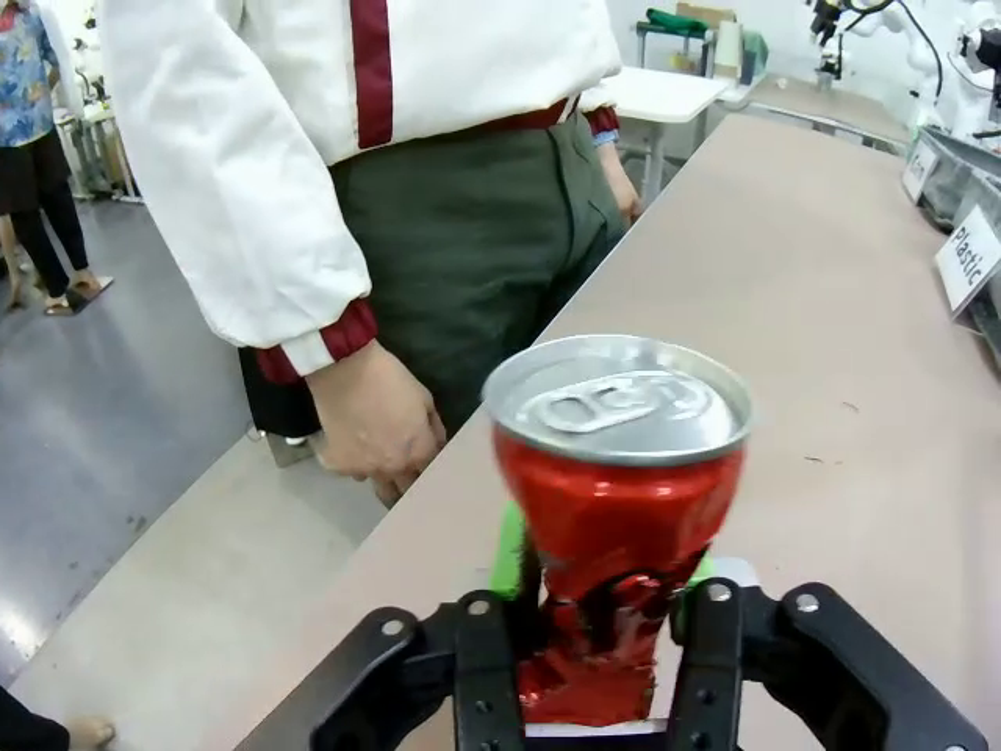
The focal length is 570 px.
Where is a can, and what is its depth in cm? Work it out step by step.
Location: (620, 431)
Endpoints: (505, 478), (743, 443)
Span in pixels = sqrt((743 - 505)**2 + (478 - 443)**2) = 241 px
Physical span ~ 4.3 cm
Distance = focal length * physical span / span in pixels = 570 * 4.3 / 241 = 10.2 cm
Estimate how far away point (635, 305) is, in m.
0.360
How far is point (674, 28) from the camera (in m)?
1.587
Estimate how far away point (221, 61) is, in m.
0.260
